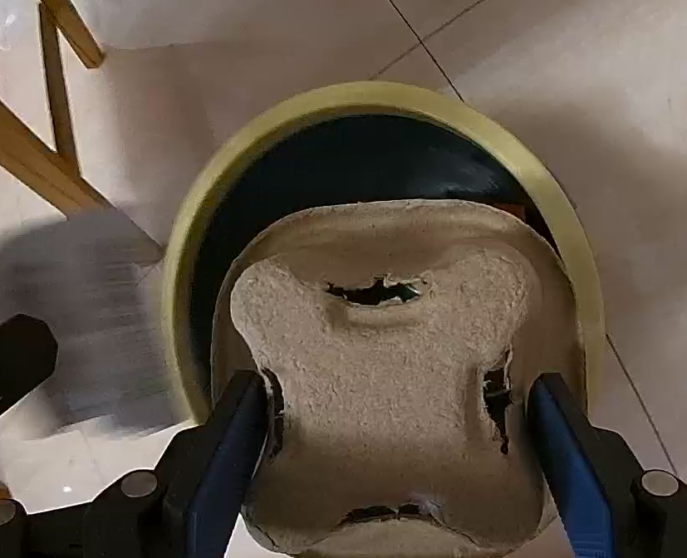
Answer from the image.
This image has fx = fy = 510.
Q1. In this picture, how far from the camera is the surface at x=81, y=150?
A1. 776 mm

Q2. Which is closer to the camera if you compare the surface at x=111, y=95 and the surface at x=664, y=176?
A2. The surface at x=664, y=176

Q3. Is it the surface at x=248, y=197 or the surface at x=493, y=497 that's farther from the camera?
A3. The surface at x=248, y=197

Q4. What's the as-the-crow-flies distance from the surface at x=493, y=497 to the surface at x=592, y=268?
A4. 134 mm

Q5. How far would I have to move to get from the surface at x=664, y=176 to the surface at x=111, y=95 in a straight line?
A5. 784 mm

